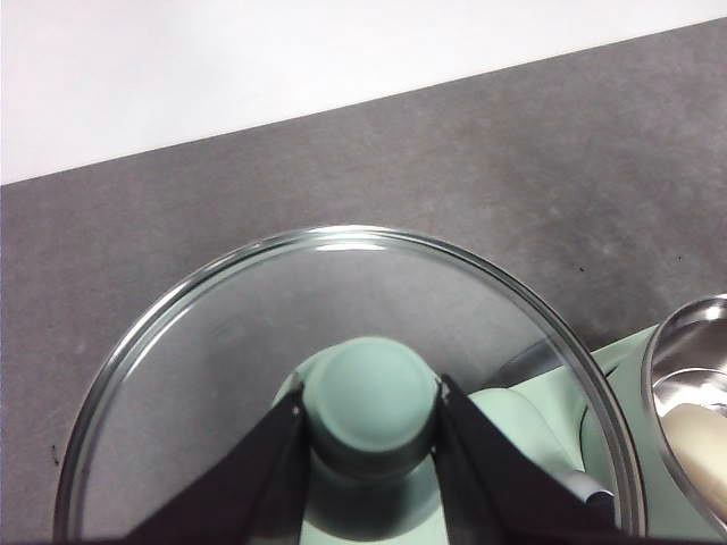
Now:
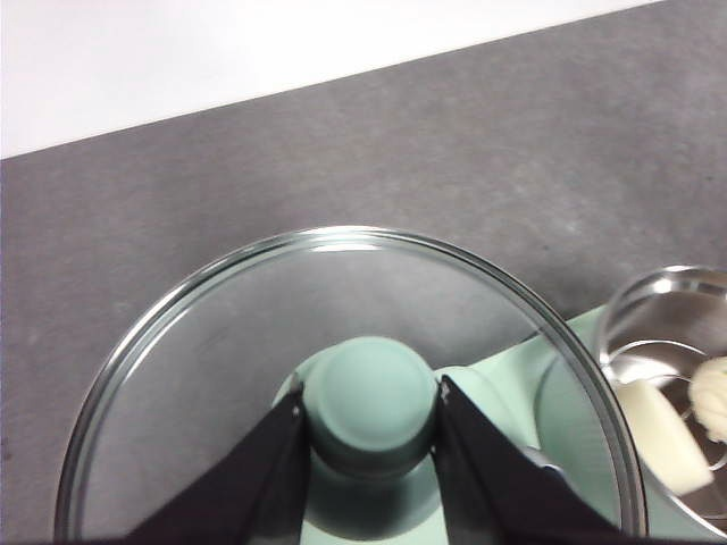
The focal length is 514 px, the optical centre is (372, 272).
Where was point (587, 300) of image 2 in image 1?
[625, 323]
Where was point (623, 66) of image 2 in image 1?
[655, 90]
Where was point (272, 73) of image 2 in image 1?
[311, 94]
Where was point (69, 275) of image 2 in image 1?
[115, 287]
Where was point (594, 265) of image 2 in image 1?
[631, 288]
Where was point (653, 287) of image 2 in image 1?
[702, 314]
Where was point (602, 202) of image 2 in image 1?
[637, 225]
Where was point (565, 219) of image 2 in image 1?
[600, 241]
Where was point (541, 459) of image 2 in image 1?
[593, 483]
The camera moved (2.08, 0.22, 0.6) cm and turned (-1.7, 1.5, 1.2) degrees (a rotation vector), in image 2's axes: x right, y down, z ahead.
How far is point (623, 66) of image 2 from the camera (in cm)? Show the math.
In image 1: (655, 90)
Lens distortion: small
Without the rotation = (655, 90) rotated by (1.7, -1.5, -1.2) degrees = (637, 70)
Disparity in x = 637 - 623 = 14 px
Pixels from centre = 637 - 372 = 265 px
Depth = (focal length · move right - pixels from centre · move ahead) / disparity = (514 · 2.08 - 265 · 0.6) / 14 = (1069.12 - 159) / 14 = 910.12 / 14 = 65.0 cm
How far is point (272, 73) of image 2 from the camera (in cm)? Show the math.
In image 1: (311, 94)
Lens distortion: small
Without the rotation = (311, 94) rotated by (1.7, -1.5, -1.2) degrees = (293, 78)
Disparity in x = 293 - 272 = 21 px
Pixels from centre = 293 - 372 = -79 px
Depth = (focal length · move right - pixels from centre · move ahead) / disparity = (514 · 2.08 - (-79) · 0.6) / 21 = (1069.12 - (-47.4)) / 21 = 1116.52 / 21 = 53.2 cm
